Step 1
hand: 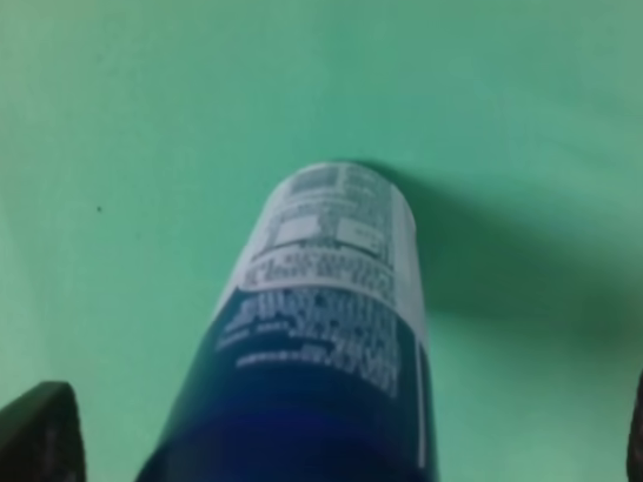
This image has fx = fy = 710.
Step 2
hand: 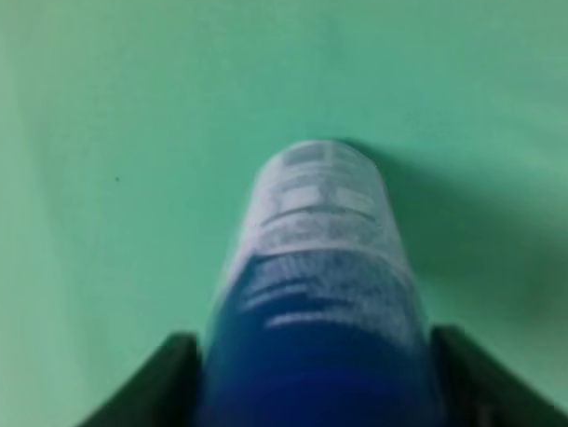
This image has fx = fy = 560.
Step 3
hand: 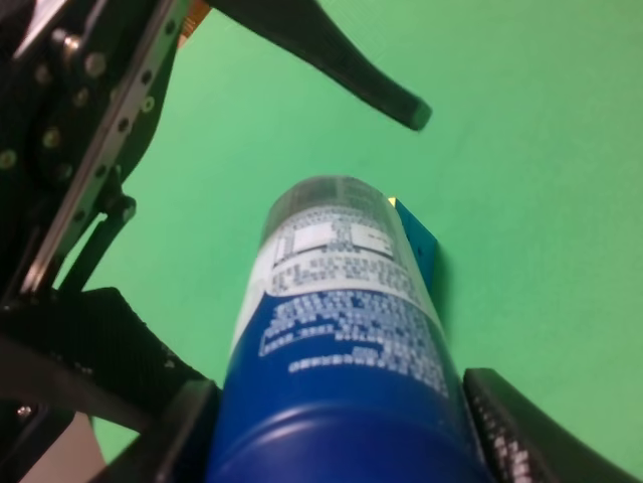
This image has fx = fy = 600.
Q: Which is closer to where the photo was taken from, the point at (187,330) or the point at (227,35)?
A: point at (187,330)
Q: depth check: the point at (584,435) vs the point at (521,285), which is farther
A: point at (521,285)
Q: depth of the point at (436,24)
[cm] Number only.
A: 49.9
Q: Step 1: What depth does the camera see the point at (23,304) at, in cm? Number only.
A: 25.9
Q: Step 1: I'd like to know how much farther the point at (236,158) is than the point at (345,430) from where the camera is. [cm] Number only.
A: 14.2
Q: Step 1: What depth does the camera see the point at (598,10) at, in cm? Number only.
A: 21.4
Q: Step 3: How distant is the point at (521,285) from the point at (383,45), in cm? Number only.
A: 26.2
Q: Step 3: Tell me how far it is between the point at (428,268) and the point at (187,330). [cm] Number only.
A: 21.2
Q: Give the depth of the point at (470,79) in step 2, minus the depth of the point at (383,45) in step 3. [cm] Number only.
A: -31.8
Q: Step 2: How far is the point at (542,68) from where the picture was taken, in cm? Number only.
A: 20.2
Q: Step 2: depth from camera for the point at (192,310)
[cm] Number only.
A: 24.7
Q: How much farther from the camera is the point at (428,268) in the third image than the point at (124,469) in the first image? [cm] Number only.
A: 10.7
